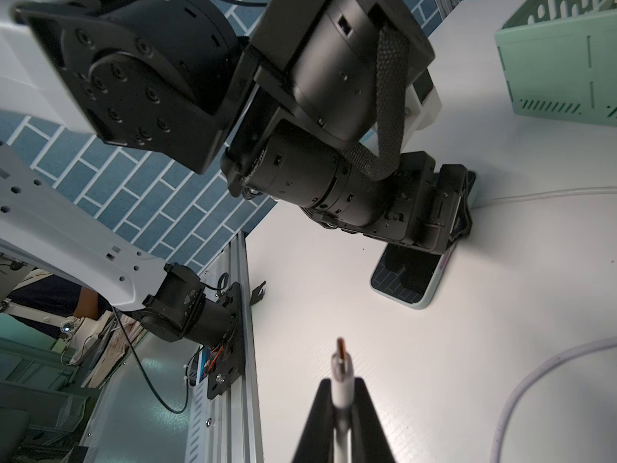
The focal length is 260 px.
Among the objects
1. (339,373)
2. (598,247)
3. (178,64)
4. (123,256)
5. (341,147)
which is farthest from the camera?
(123,256)

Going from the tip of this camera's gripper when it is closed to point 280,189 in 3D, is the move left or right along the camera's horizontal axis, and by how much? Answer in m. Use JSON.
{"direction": "left", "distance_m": 0.027}

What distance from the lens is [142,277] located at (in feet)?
1.138

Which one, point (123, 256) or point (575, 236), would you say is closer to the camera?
point (575, 236)

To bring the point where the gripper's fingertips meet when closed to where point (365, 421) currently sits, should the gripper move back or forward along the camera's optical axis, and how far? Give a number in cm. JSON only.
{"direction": "back", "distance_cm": 2.4}

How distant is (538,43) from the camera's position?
204 millimetres

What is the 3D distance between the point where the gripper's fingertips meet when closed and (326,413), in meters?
0.020

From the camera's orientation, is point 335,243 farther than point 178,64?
Yes

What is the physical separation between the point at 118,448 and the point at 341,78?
68.3 centimetres

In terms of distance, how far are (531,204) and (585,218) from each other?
40 mm

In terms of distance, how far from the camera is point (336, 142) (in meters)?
0.137

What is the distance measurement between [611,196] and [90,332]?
136.3cm

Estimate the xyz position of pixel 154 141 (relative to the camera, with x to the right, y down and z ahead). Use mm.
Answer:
(-78, -43, 144)

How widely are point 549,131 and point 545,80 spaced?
0.048 m

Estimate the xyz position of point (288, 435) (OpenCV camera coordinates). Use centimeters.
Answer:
(-1.9, 19.4, 26.3)

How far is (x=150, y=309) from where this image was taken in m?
0.354

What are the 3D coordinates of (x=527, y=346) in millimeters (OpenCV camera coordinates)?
(152, 74, 162)

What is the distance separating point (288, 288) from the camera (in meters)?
0.410

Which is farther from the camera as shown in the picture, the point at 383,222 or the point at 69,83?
the point at 383,222

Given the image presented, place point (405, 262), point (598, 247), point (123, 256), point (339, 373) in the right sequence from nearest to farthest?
point (339, 373) < point (598, 247) < point (405, 262) < point (123, 256)

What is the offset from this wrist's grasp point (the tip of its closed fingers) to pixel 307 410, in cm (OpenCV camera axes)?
(-1.0, 11.7, 16.9)

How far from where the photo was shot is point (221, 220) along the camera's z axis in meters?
0.686

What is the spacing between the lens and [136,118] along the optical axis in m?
0.137

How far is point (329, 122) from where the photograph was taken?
5.11 inches

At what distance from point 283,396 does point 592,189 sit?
0.346 m

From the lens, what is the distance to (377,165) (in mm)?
147

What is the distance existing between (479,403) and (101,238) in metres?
0.400
